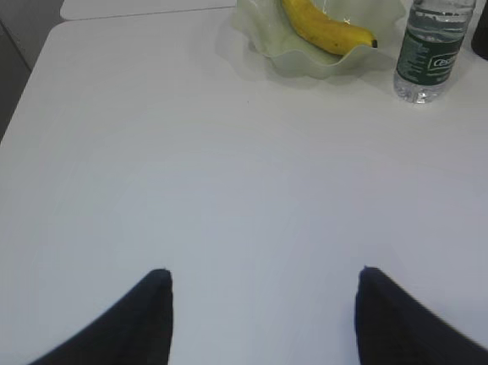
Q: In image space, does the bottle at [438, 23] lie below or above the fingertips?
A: above
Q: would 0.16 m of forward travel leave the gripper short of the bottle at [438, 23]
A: yes
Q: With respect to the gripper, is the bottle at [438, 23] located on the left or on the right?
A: right
